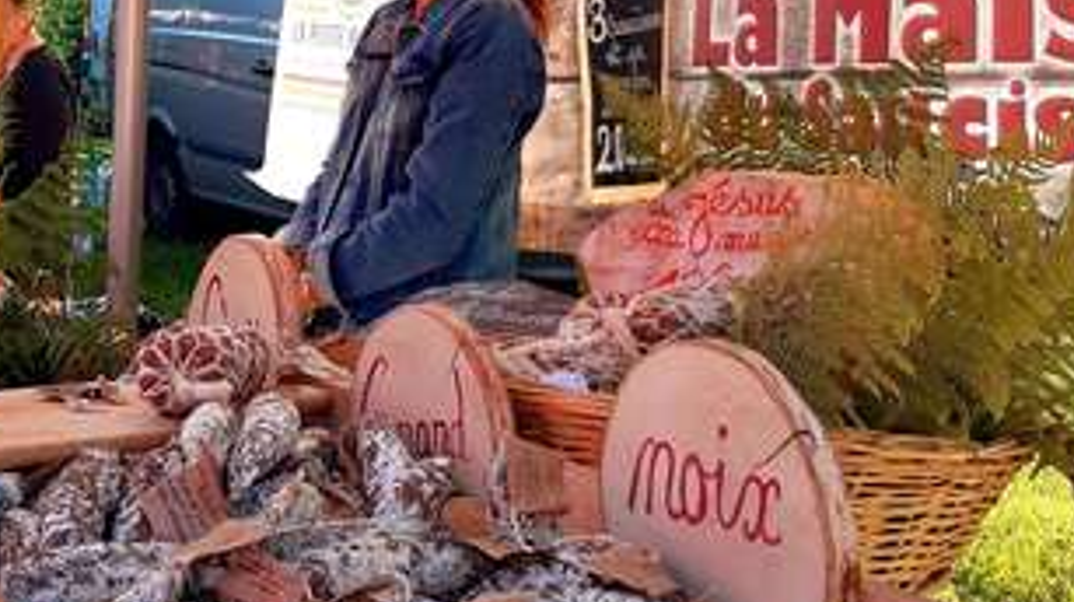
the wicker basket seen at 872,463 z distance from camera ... 2.98 m.
